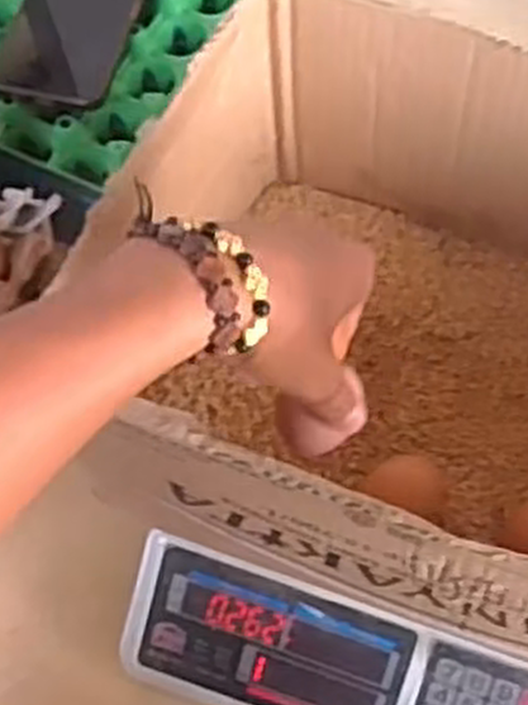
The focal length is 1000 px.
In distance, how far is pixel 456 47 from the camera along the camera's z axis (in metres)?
0.544

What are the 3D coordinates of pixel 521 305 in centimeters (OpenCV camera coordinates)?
(16.2, -2.9, 61.6)

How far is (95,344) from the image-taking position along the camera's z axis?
340mm

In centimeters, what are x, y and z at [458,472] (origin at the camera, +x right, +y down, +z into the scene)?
(11.3, 7.0, 56.5)

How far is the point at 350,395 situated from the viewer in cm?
47.9

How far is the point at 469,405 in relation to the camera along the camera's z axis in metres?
0.584

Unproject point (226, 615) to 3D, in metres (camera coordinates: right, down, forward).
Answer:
(-0.023, 0.166, 0.623)

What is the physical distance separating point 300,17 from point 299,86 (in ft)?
0.161

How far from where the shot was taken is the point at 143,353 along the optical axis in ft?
1.135

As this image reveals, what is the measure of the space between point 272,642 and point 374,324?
208 mm

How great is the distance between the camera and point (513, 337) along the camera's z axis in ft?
1.985

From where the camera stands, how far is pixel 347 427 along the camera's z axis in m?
0.476

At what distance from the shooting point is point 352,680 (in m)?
0.598

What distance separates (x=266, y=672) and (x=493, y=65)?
0.385m

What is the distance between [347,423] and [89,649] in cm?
31.3

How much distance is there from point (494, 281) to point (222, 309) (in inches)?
12.36

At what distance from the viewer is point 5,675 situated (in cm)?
68.2
